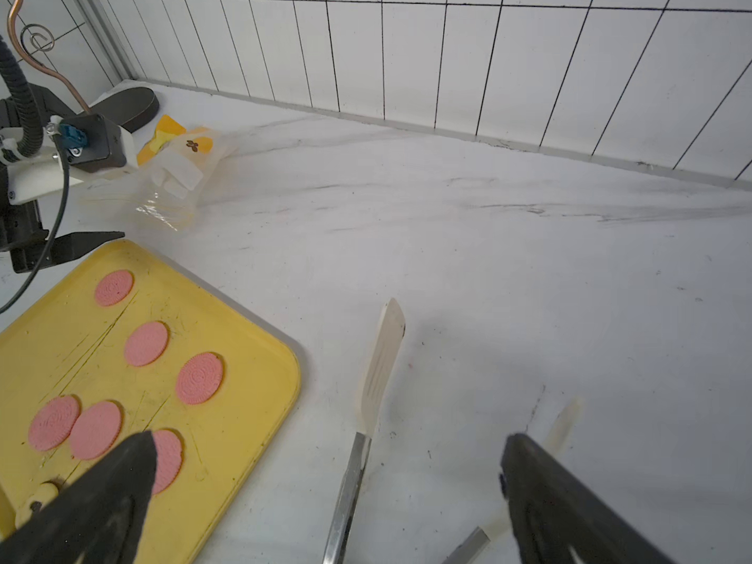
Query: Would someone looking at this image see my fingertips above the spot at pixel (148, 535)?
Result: yes
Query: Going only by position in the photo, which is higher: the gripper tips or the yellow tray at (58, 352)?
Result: the yellow tray at (58, 352)
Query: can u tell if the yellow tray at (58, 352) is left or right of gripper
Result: left
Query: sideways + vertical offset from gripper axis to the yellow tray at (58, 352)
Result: 0.273 metres to the left and 0.157 metres down
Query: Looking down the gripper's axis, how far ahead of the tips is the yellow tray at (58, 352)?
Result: roughly 0.211 metres
